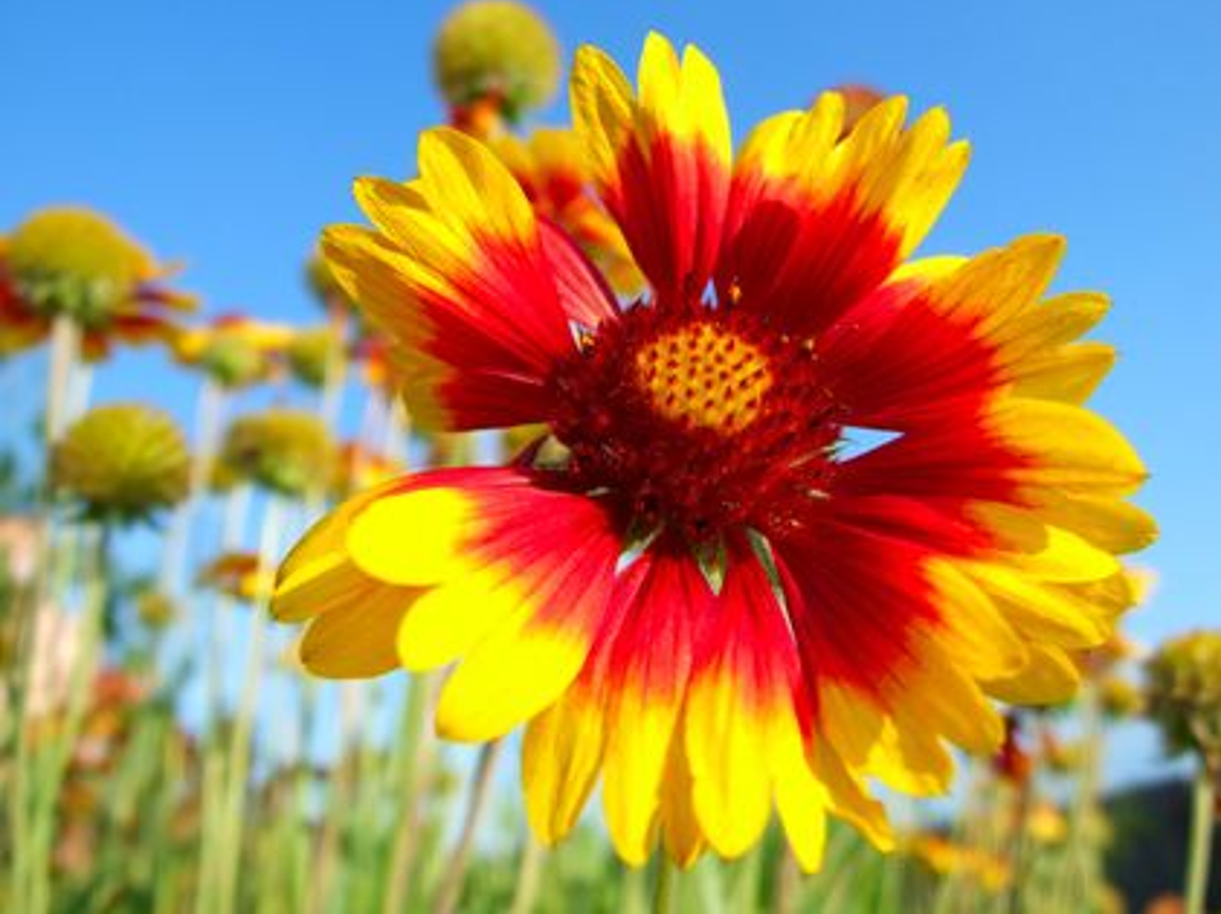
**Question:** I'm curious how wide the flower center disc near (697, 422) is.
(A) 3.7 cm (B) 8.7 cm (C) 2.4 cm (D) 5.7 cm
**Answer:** C

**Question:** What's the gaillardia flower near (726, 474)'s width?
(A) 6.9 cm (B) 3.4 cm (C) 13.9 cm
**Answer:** A

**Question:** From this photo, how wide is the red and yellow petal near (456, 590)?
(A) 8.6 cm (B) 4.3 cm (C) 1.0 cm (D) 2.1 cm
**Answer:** D

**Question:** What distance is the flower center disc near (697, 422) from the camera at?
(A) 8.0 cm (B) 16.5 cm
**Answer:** B

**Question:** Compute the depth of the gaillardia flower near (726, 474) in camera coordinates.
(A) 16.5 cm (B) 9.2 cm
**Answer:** A

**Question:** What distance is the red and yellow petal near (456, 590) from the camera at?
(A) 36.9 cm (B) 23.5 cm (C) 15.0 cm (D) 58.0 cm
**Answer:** C

